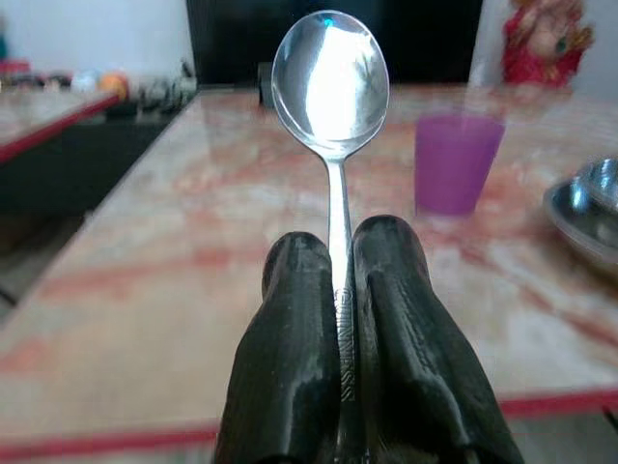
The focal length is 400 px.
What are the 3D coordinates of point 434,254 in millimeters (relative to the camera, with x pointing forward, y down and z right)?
(294, 18, 92)

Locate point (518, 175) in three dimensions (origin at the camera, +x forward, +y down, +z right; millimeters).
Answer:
(425, -61, 226)

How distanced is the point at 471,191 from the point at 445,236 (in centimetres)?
4.0

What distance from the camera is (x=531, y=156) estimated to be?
19.00 inches

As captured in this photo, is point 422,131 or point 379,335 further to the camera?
point 422,131

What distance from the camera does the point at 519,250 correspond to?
0.971ft

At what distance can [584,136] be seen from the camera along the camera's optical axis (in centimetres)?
55.6

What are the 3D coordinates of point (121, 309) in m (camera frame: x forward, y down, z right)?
(0.246, 0.050, -0.122)

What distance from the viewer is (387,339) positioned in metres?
0.063

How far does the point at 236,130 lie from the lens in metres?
0.590

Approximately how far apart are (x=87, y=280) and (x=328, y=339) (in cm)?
26.4

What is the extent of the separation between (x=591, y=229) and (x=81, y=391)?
33.6cm

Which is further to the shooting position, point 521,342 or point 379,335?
point 521,342

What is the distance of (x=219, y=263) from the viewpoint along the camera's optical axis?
28.7 cm

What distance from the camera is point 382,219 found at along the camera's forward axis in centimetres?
9.9

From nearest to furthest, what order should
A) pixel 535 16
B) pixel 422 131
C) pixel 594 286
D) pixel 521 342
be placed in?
pixel 521 342
pixel 594 286
pixel 422 131
pixel 535 16

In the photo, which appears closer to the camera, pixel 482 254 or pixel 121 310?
pixel 121 310

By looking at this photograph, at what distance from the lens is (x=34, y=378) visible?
7.94 inches

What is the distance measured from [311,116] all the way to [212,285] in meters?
0.167

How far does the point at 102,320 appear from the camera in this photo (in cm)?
23.8

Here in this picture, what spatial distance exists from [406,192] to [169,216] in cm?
22.7

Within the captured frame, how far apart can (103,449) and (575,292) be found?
0.285 meters

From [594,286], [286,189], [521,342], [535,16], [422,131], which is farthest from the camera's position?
[535,16]
